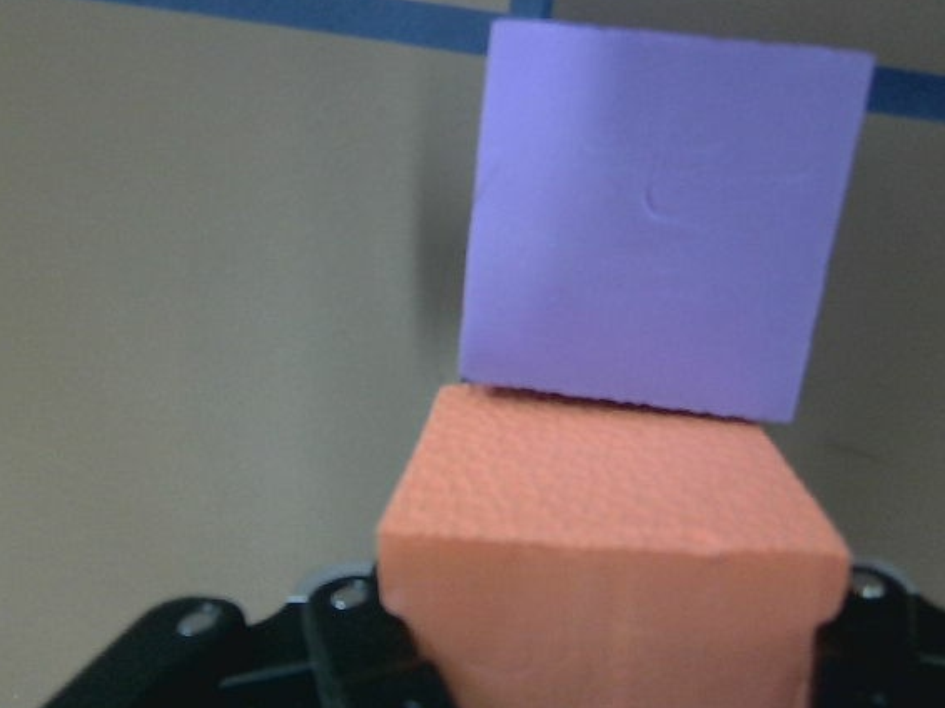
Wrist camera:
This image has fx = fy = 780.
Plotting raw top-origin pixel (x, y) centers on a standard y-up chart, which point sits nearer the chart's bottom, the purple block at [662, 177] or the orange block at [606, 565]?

The purple block

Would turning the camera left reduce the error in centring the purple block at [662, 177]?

No

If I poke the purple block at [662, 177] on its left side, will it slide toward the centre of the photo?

No

